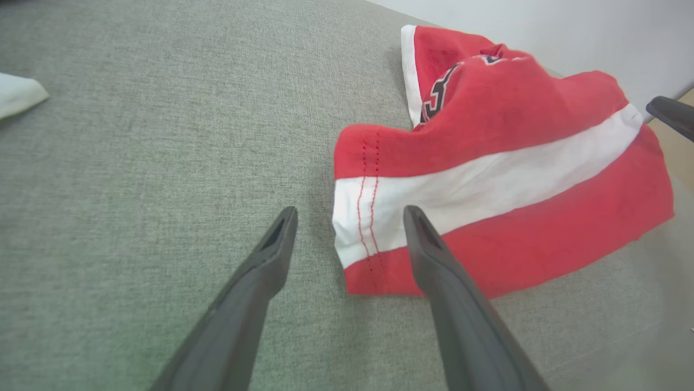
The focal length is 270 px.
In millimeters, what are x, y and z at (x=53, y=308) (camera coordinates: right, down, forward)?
(-97, 33, 82)

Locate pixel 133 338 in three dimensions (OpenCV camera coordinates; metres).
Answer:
(-0.073, 0.045, 0.087)

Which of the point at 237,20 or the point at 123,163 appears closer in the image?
the point at 123,163

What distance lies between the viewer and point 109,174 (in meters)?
0.106

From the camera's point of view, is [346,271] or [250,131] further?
[250,131]

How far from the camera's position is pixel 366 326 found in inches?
4.62

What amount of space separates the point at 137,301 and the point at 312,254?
0.218 feet

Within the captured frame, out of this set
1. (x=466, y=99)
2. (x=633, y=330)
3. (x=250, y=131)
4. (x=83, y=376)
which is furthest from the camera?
(x=633, y=330)

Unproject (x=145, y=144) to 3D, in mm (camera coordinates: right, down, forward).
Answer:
(-91, -29, 117)

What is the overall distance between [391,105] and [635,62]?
43.20 inches

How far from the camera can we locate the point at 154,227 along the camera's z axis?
0.103 m

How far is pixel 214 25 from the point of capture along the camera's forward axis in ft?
0.572

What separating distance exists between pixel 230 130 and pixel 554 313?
21.9cm

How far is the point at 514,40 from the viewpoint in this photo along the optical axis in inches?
25.17

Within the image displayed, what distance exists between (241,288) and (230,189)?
6.3 centimetres

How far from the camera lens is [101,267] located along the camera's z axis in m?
0.092

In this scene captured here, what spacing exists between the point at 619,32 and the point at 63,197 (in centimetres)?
113.9

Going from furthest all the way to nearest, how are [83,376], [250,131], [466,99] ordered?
[250,131] → [466,99] → [83,376]

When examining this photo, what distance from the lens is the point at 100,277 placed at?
0.296 feet

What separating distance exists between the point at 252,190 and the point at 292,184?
19 millimetres

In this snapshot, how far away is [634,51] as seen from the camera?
727 millimetres

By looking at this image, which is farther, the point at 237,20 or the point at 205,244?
the point at 237,20

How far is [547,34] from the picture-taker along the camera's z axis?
0.645 metres
